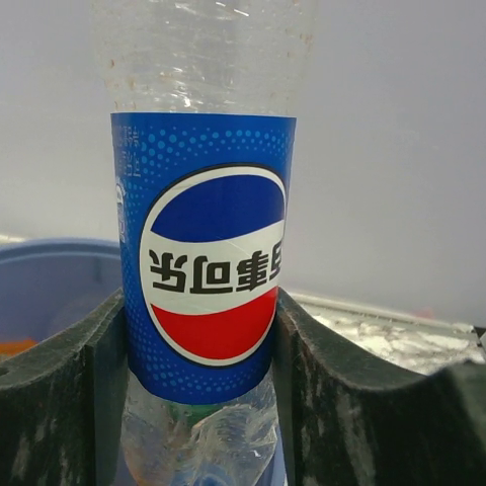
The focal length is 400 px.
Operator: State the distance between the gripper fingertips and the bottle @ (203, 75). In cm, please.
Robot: 8.4 cm
